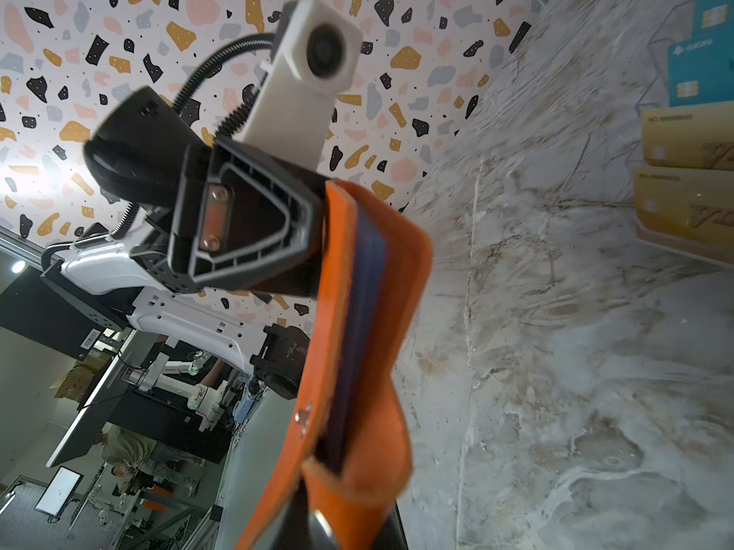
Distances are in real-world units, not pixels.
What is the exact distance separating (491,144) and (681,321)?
377mm

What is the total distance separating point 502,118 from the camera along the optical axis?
0.525 meters

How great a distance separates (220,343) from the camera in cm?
42.4

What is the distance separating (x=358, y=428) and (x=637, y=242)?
28.5 centimetres

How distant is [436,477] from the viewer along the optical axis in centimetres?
29.4

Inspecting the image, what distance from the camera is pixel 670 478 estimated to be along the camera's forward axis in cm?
18.2

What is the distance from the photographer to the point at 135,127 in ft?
0.576

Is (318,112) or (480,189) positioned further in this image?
(480,189)

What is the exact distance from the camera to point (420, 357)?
15.60 inches

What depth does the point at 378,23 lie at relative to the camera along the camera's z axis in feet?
2.041

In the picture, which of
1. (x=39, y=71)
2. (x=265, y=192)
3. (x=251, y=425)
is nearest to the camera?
(x=265, y=192)

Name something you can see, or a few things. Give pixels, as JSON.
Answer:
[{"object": "seated person", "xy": [126, 447]}, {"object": "monitor", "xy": [58, 491]}]

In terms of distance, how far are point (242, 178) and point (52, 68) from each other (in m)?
0.778

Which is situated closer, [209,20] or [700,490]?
[700,490]

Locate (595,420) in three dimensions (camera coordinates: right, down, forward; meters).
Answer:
(0.150, 0.090, 0.221)

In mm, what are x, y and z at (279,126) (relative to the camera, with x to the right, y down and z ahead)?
(-49, -77, 168)

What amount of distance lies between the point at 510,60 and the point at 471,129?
146 mm

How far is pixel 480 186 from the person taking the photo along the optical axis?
0.479 meters
